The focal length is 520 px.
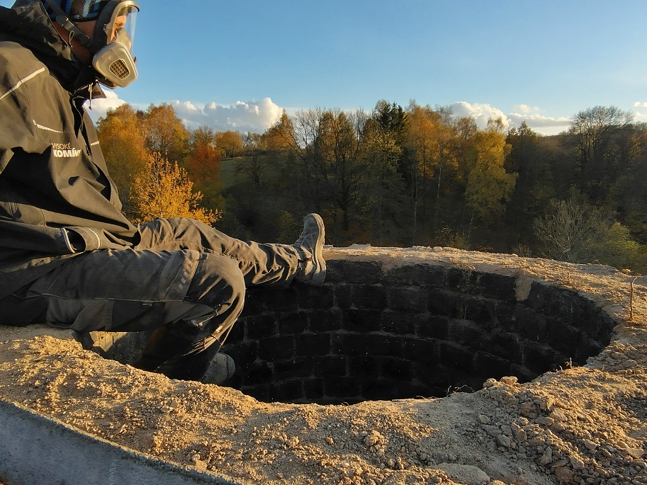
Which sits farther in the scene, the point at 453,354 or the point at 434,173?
the point at 434,173

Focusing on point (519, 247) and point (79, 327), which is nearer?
point (79, 327)

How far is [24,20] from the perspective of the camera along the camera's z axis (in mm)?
2298

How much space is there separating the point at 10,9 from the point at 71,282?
125 centimetres

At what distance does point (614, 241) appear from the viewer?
23.6 metres

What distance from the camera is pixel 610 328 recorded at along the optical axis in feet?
9.65

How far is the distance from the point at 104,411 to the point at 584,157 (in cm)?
4073

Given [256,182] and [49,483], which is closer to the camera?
[49,483]

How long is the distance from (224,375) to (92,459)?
213 centimetres

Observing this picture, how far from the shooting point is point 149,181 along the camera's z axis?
89.9 ft

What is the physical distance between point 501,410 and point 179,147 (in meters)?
40.1

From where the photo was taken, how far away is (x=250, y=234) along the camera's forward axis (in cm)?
3571

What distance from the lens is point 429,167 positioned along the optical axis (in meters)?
37.8

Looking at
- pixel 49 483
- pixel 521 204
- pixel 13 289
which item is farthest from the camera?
pixel 521 204

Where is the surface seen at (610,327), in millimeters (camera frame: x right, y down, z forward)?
(1589, 474, 2939)

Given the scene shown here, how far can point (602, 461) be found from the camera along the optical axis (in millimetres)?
1577

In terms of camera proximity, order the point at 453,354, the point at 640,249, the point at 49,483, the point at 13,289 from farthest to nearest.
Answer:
the point at 640,249
the point at 453,354
the point at 13,289
the point at 49,483

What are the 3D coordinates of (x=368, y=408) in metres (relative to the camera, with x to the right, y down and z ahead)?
(0.16, 0.59, 1.82)

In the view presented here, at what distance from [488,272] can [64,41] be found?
124 inches

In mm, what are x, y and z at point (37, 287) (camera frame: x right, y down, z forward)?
(-1293, 202, 2291)

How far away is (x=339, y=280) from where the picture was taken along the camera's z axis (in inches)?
175

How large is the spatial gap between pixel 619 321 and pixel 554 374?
856mm

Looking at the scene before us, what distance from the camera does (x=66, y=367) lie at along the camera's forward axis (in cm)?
192
